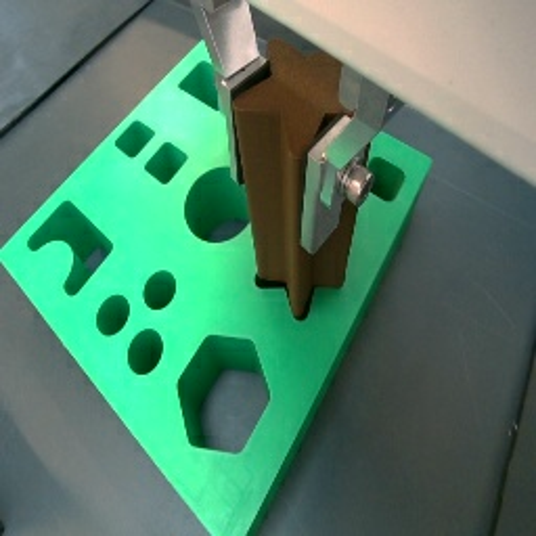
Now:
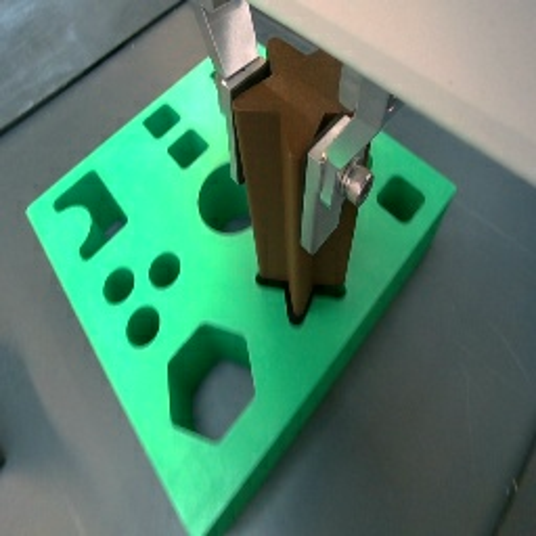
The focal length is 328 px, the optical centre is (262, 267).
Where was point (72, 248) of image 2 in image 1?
[55, 284]
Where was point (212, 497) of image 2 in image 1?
[242, 507]
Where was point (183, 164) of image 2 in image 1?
[163, 179]
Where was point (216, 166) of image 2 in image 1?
[199, 176]
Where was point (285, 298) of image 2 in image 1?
[287, 296]
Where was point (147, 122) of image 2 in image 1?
[119, 142]
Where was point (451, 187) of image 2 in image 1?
[428, 162]
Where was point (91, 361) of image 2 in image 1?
[87, 399]
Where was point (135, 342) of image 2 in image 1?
[138, 369]
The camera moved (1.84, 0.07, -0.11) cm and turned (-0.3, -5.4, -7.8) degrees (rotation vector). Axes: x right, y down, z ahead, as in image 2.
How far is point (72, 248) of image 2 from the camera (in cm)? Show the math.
In image 1: (55, 284)
Lens distortion: small
With the camera's turn undone = (55, 284) rotated by (0.3, 5.4, 7.8) degrees = (96, 257)
Parallax in x = 96 - 72 = 24 px
Pixels from centre = 96 - 262 = -166 px
Depth = (focal length * move right - pixels from centre * move ahead) / parallax = (328 * 1.84 - (-166) * (-0.11)) / 24 = (603.52 - 18.26) / 24 = 585.26 / 24 = 24.4 cm
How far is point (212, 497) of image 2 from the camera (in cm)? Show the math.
In image 1: (242, 507)
Lens distortion: small, but non-square pixels can throw off triangulation
Estimated depth ~ 16.3 cm
